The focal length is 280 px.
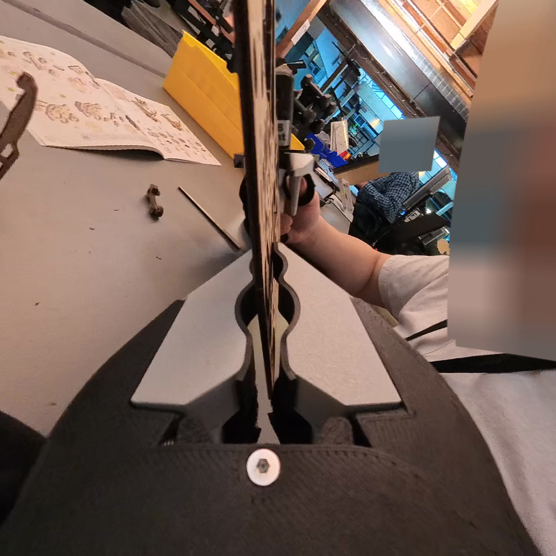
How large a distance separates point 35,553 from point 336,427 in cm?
5.2

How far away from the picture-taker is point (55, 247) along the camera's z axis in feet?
0.59

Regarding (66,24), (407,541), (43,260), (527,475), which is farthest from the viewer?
(66,24)

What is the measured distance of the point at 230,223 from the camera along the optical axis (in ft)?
1.26

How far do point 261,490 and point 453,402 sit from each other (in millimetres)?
47

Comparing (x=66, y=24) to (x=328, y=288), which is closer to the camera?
(x=328, y=288)

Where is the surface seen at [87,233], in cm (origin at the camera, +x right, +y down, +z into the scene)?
(-14.0, -3.2, 20.2)

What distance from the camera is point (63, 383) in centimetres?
13.8

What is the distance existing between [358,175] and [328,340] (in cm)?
148.7

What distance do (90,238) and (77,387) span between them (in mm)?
110

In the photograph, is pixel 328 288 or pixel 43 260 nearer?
pixel 328 288

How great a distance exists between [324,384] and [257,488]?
0.088ft

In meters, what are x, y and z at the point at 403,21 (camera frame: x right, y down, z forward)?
(2.079, -4.255, 4.602)

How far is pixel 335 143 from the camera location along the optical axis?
2.15 metres

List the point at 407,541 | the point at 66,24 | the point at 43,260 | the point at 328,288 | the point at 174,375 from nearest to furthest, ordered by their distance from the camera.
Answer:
the point at 407,541 < the point at 174,375 < the point at 328,288 < the point at 43,260 < the point at 66,24

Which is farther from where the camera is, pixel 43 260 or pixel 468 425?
pixel 43 260

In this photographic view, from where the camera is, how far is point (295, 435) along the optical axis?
0.690ft

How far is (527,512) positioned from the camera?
19.1cm

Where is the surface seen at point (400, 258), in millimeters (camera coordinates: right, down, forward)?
(212, -33, 493)

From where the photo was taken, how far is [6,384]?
0.12 metres

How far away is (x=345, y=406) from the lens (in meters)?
0.06

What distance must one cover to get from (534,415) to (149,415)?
0.30m

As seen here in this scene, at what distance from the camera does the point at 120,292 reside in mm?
193
